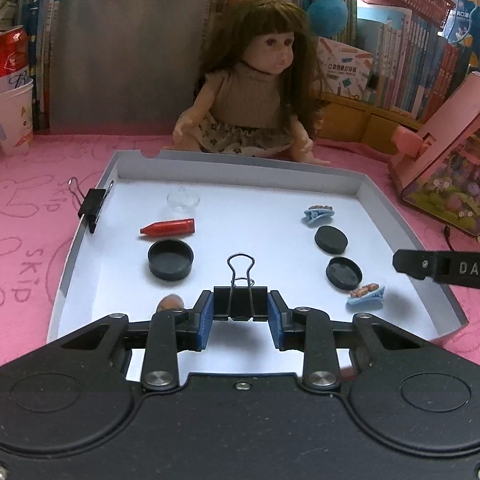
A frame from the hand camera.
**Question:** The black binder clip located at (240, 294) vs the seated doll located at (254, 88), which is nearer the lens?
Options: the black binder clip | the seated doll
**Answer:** the black binder clip

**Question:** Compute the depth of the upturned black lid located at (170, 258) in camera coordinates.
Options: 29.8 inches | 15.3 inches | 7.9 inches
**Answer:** 7.9 inches

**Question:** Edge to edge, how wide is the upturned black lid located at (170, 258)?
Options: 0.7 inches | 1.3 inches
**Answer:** 1.3 inches

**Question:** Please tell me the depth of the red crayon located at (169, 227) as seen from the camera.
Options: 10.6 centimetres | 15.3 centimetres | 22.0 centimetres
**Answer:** 22.0 centimetres

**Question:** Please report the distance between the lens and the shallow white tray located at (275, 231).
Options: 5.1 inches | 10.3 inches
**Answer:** 10.3 inches

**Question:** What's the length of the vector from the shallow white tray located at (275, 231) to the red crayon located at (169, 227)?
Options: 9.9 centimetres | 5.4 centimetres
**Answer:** 9.9 centimetres

